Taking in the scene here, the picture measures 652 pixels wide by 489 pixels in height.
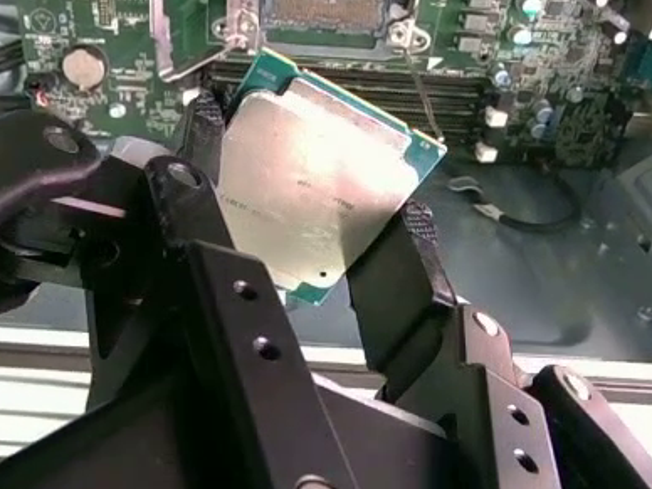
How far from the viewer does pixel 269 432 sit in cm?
6.8

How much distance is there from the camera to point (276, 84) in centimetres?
14.0

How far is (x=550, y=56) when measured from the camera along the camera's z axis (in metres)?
0.328

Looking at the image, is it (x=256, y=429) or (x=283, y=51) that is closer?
(x=256, y=429)

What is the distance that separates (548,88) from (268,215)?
9.32 inches

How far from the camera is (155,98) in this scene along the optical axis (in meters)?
0.326

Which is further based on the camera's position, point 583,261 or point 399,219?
point 583,261

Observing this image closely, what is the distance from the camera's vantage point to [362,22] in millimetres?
308

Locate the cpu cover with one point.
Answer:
(162, 4)

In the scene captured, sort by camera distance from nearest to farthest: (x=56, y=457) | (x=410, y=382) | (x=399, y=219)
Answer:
(x=56, y=457) < (x=410, y=382) < (x=399, y=219)

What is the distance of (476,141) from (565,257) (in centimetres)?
7.5

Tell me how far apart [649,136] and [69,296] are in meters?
0.273

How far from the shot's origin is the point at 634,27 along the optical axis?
1.022ft

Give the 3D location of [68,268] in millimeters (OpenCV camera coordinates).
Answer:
(-41, 4, 102)

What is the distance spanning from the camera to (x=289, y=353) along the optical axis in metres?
0.081

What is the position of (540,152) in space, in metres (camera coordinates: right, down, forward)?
(0.112, -0.049, 0.360)

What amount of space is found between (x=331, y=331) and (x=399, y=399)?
124 millimetres

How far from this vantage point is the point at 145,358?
93 mm
